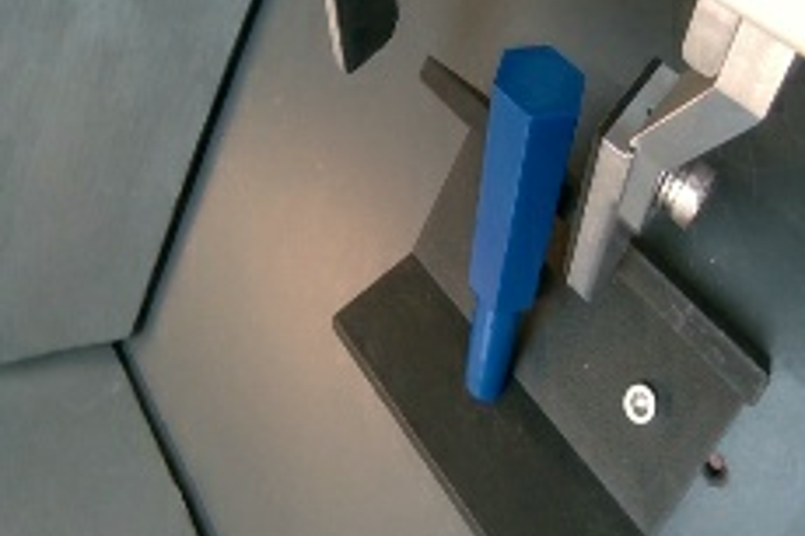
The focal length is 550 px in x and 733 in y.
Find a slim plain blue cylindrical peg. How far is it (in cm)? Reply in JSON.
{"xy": [537, 99], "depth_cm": 12.1}
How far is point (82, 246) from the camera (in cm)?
31.9
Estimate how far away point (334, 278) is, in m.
0.260
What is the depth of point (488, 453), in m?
0.185
